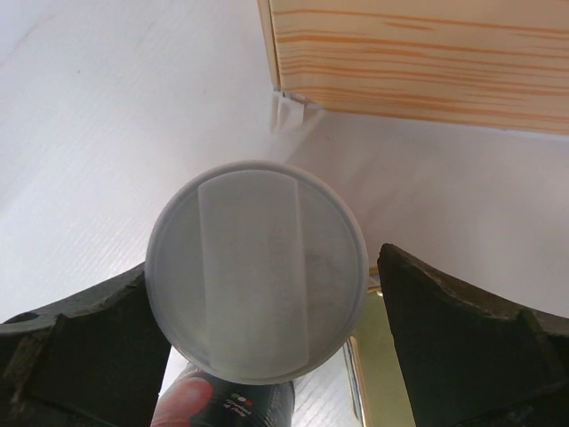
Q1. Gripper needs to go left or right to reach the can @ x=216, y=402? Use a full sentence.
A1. Relative to the gripper, the can @ x=216, y=402 is on the left.

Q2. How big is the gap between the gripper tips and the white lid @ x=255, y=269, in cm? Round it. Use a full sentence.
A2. The gap between the jaw tips and the white lid @ x=255, y=269 is about 5 centimeters.

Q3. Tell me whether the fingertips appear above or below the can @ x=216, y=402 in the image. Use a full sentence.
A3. The fingertips appear above the can @ x=216, y=402 in the image.

